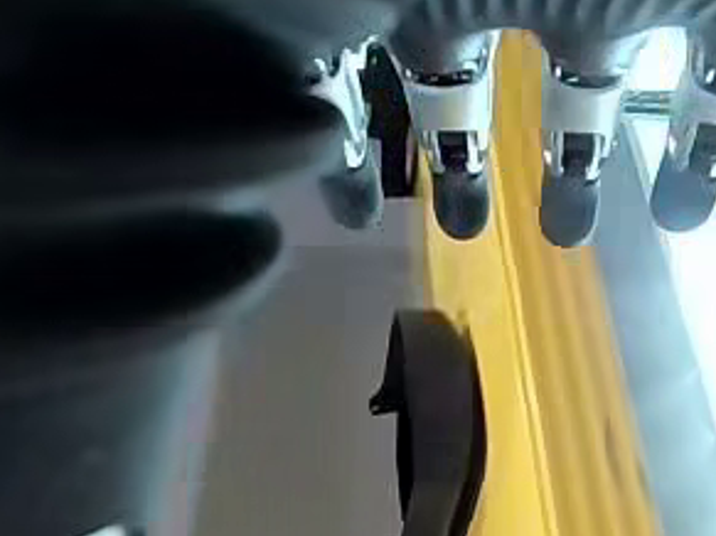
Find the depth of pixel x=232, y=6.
6.4 cm.
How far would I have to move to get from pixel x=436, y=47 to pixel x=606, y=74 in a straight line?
3.6 cm.
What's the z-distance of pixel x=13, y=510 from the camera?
8.1 cm.
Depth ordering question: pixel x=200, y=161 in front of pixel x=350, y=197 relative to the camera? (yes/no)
Yes.
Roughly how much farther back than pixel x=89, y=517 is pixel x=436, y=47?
4.8 cm.
